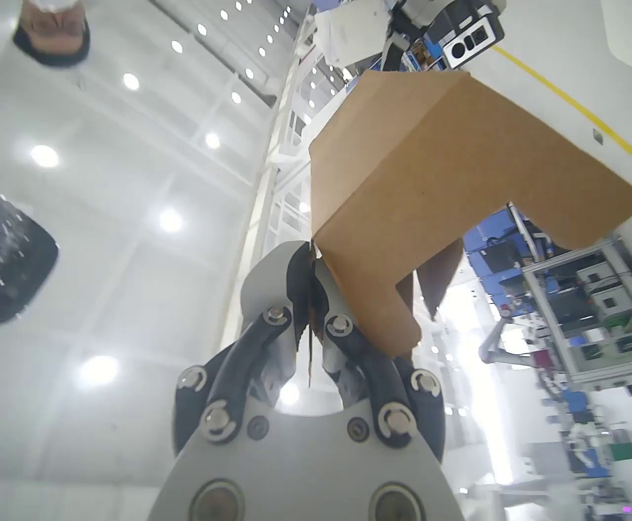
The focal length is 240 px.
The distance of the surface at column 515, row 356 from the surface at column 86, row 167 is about 8.1 m.
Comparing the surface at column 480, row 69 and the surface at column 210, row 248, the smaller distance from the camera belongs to the surface at column 480, row 69.
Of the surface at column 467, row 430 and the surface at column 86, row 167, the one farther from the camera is the surface at column 467, row 430.
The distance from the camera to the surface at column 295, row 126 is 8.5 m.
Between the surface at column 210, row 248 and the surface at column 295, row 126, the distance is 5.5 m.
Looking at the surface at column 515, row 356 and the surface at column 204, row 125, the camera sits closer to the surface at column 515, row 356.
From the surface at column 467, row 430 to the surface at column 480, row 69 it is 8.3 m.
